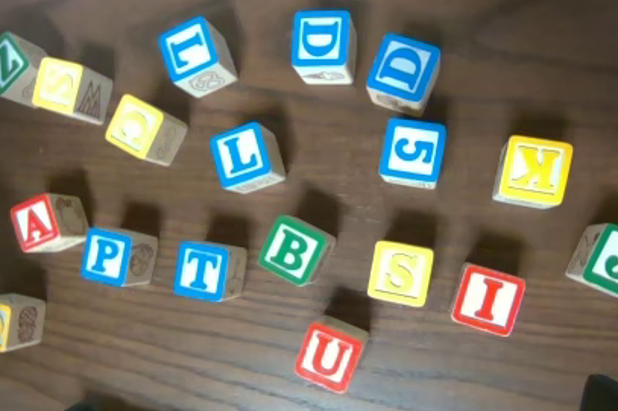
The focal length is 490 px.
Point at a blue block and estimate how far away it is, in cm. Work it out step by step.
Position in the image: (201, 263)
Opposite edges: (197, 299), (206, 244)
Size in the image = sqrt((206 - 197)^2 + (299 - 244)^2) = 56 px
True size ≈ 3.2 cm
Depth = focal length * true size / size in the image = 490 * 3.2 / 56 = 28.0 cm
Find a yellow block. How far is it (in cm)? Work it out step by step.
Position in the image: (403, 261)
Opposite edges: (395, 303), (406, 244)
Size in the image = sqrt((406 - 395)^2 + (303 - 244)^2) = 60 px
True size ≈ 3.0 cm
Depth = focal length * true size / size in the image = 490 * 3.0 / 60 = 24.5 cm
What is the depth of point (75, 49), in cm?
32.7
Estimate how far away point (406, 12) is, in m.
0.281
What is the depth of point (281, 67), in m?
0.297
